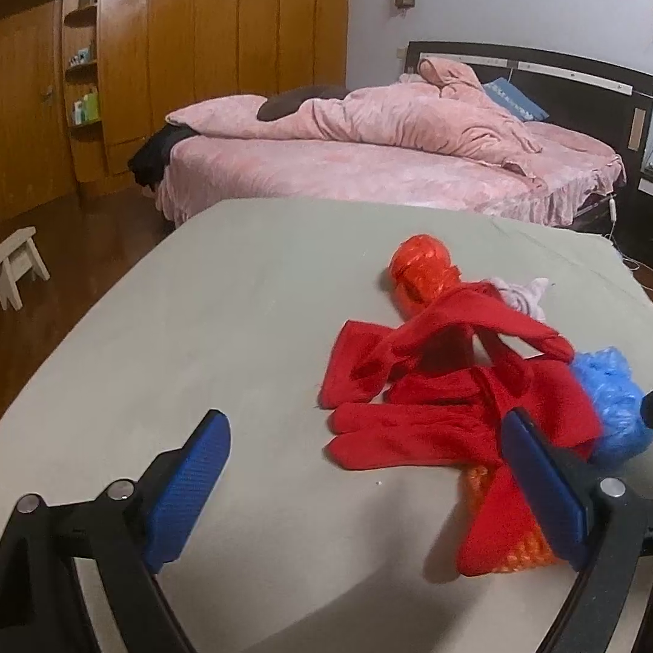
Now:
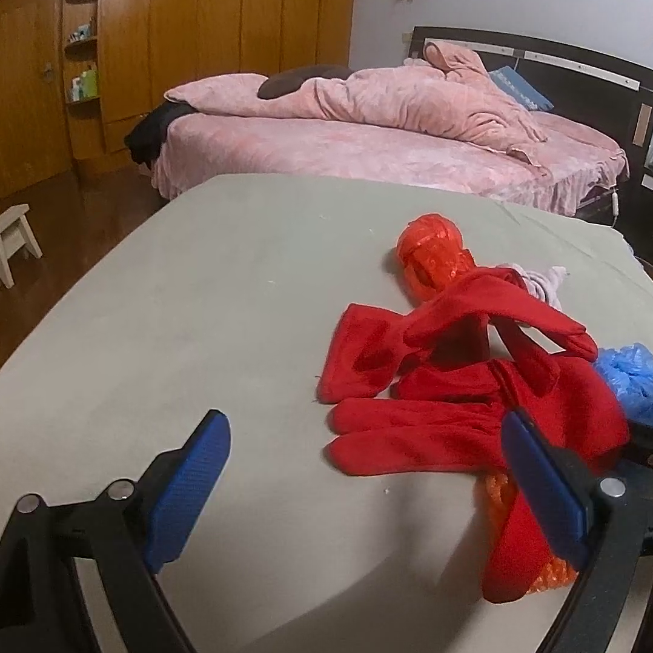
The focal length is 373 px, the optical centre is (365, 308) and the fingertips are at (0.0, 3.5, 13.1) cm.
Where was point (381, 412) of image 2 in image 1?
[374, 415]
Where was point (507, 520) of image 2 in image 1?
[480, 506]
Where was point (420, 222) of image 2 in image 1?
[410, 243]
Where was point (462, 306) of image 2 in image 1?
[444, 319]
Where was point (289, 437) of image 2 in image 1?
[291, 439]
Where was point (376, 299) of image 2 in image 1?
[370, 315]
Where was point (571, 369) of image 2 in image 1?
[546, 371]
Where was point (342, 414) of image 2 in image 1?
[340, 417]
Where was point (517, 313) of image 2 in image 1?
[495, 323]
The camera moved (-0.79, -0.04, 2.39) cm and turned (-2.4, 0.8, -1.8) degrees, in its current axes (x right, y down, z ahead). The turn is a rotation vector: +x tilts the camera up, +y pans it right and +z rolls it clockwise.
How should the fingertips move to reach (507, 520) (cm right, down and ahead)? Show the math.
Same point in image 1: (480, 506)
Lens distortion: too large to triangulate
Depth: about 12.2 cm
Right of the camera: about 5.6 cm
Down from the camera: about 8.4 cm
From the fingertips = (right, down, depth) - fingertips = (5.6, 8.4, 12.2) - (0.0, 3.5, 13.1) = (5.6, 4.9, -0.9) cm
If I closed now, would that point be between the fingertips? no
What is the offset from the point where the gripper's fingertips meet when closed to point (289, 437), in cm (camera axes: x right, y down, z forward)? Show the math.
Same point in image 1: (291, 439)
Lens distortion: small
With the camera's turn undone = (291, 439) rotated by (2.4, -0.8, 1.8) degrees = (283, 420)
Disparity in y = 420 - 437 = -17 px
Pixels from centre = 420 - 308 = 112 px
Depth = (focal length * move down - pixels from centre * move ahead) / disparity = (373 * (-0.04) - 112 * 2.39) / (-17) = (-14.92 - 267.68) / (-17) = -282.6 / (-17) = 16.6 cm
Right of the camera: about -3.6 cm
Down from the camera: about 6.1 cm
From the fingertips = (right, down, depth) - fingertips = (-3.6, 6.1, 16.6) - (0.0, 3.5, 13.1) = (-3.6, 2.6, 3.5) cm
If I closed now, would that point be between the fingertips? no
